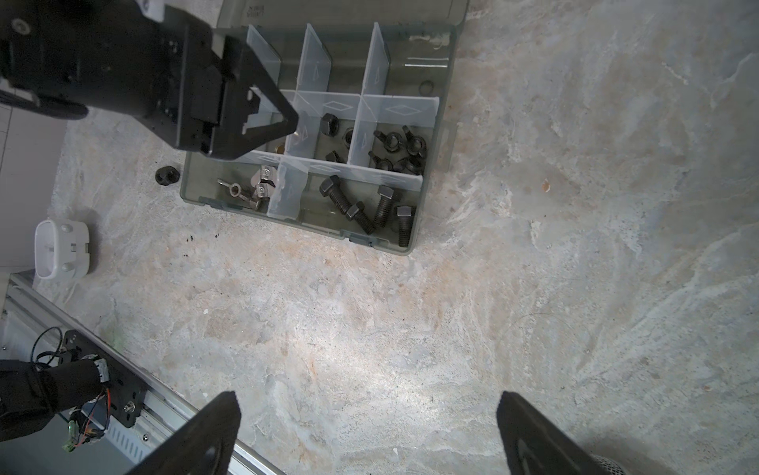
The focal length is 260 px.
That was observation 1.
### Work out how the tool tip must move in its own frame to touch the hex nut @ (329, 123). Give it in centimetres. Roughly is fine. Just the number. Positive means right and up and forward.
(-4, +8, +28)

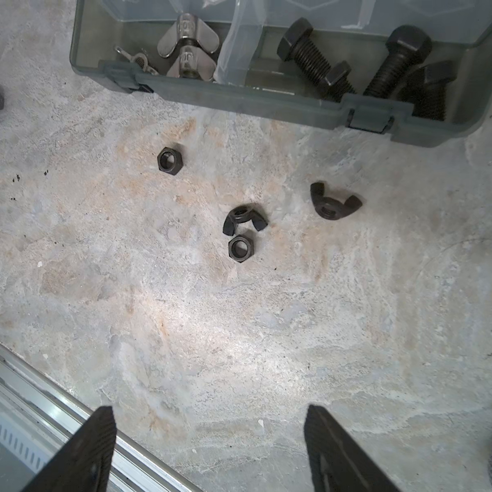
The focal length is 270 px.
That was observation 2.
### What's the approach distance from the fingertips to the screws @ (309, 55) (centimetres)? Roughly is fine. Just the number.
18

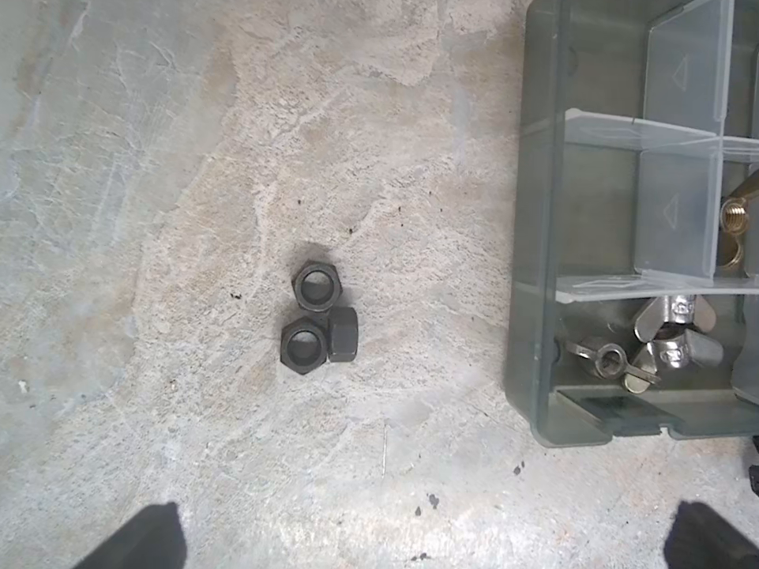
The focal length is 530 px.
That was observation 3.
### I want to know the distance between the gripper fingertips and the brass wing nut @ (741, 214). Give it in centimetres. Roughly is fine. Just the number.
28

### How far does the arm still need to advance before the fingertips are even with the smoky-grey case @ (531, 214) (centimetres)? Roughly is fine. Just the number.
16

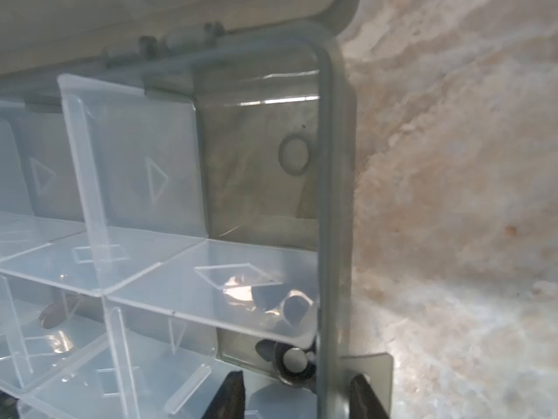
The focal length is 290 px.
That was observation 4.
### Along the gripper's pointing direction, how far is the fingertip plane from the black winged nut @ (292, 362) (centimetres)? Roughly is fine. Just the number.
3

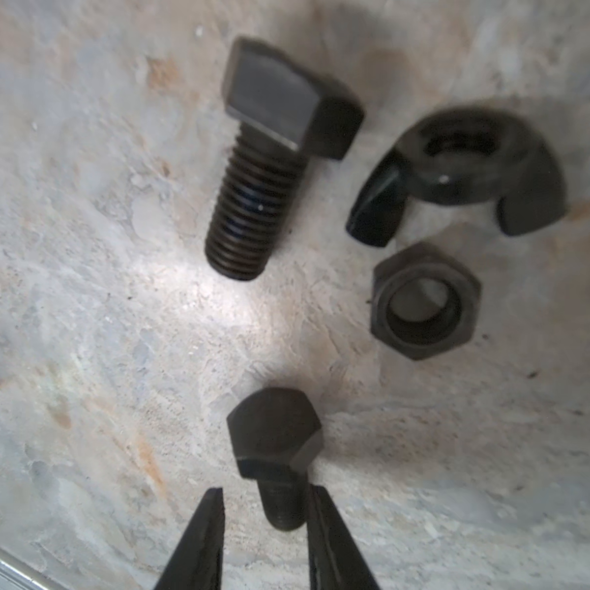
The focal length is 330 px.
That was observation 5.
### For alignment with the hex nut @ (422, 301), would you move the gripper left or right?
right

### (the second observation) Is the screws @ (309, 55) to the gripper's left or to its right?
right

